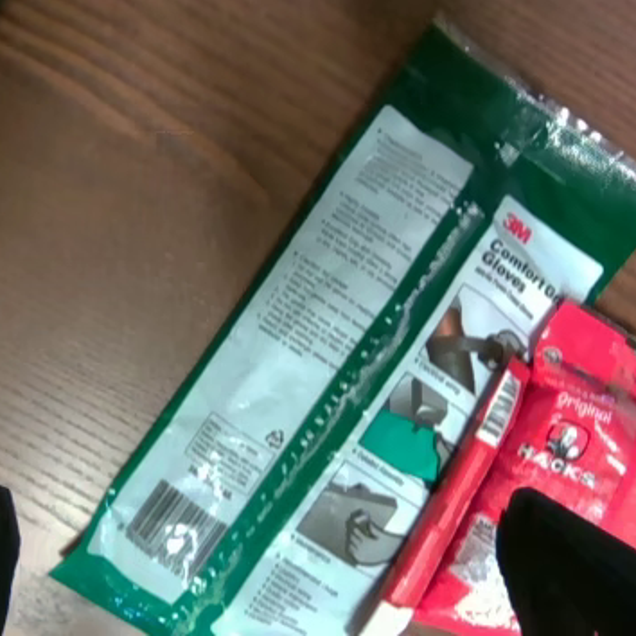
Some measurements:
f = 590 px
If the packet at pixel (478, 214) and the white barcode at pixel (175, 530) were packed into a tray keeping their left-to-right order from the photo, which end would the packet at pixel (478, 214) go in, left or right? right
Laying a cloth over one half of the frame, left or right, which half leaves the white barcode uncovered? right
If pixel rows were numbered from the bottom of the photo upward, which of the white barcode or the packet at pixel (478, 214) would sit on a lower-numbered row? the white barcode
